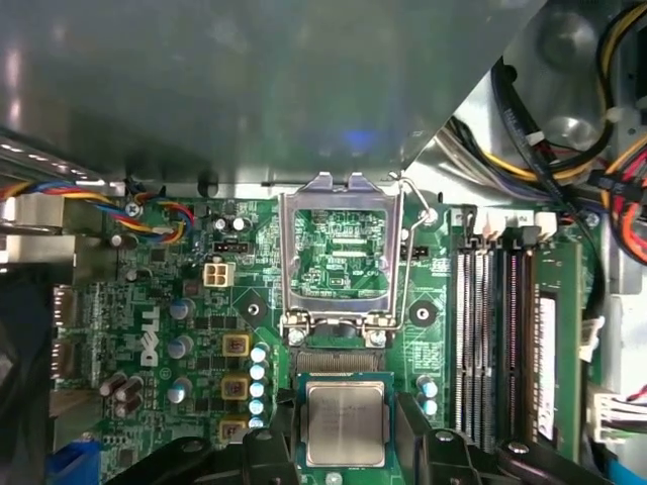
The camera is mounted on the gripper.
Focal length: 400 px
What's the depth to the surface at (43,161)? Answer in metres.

0.149 metres.

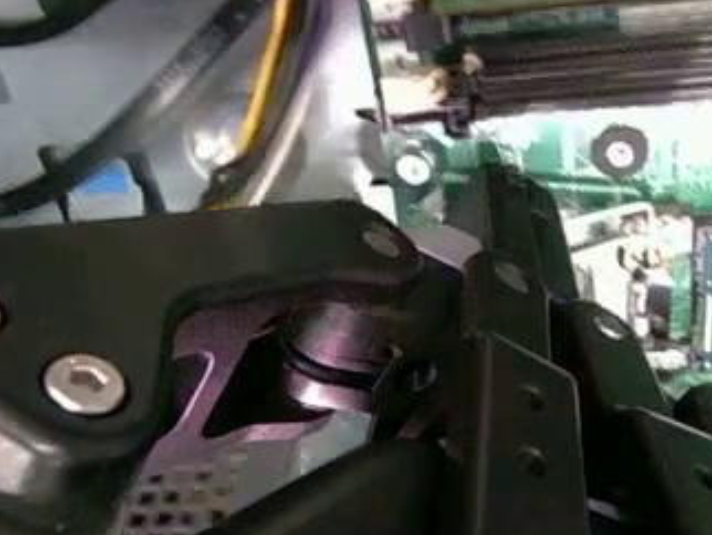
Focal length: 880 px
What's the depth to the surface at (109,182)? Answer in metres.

0.214 metres.

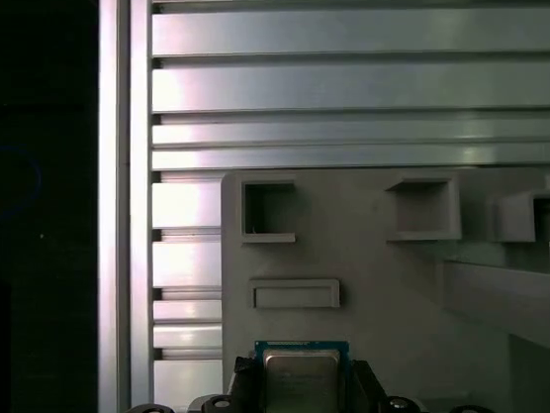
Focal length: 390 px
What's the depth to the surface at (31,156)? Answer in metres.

1.151 metres.

